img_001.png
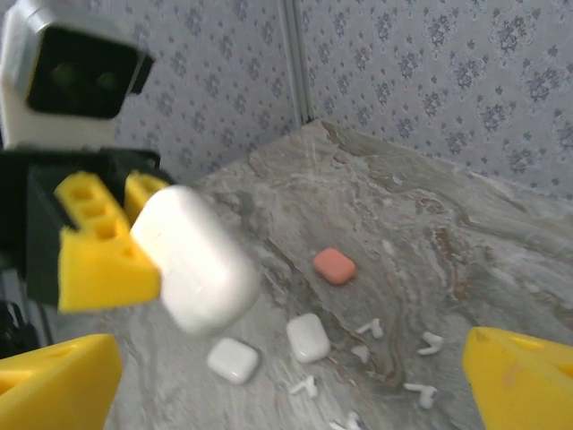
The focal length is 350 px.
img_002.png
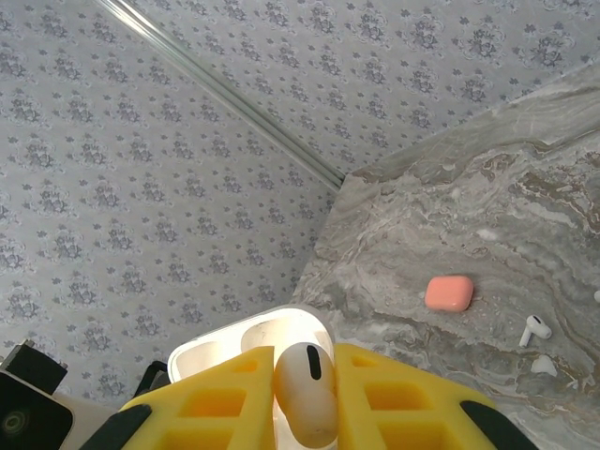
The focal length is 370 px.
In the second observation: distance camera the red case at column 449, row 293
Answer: about 43.3 cm
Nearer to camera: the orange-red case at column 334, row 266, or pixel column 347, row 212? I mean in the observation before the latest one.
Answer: the orange-red case at column 334, row 266
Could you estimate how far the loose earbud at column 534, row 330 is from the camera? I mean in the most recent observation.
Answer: about 34.1 cm
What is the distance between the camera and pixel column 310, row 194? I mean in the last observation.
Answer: about 95.7 cm
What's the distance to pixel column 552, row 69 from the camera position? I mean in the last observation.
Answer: about 53.3 cm
